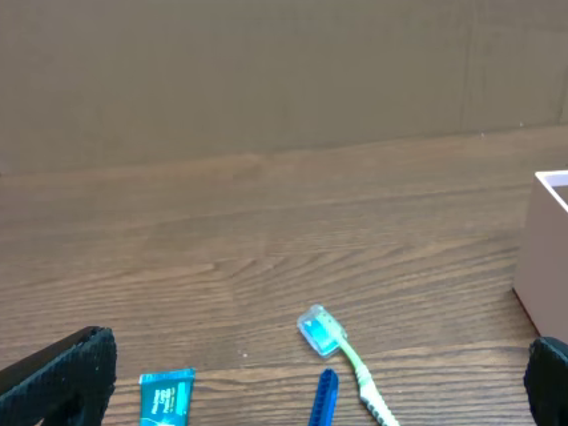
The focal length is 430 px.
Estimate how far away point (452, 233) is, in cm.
41.5
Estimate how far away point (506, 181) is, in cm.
49.0
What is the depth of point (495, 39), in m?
0.555
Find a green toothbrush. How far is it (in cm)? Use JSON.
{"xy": [322, 330], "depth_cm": 30.4}
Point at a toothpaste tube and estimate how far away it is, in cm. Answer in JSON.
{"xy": [165, 386], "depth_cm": 27.8}
